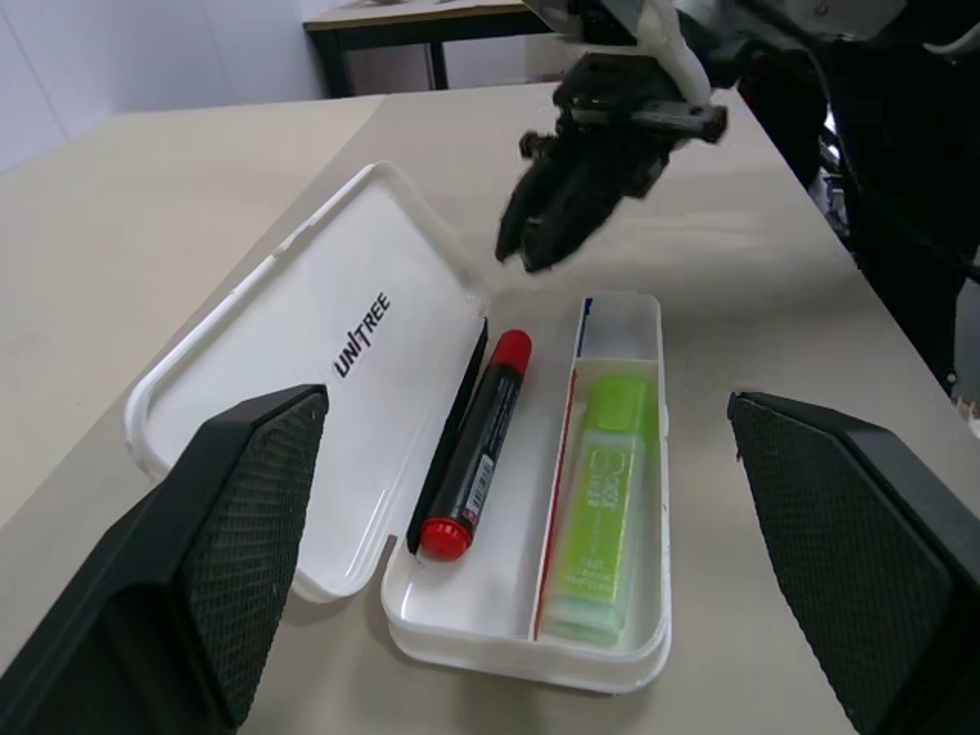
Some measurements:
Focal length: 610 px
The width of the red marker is 0.6in.
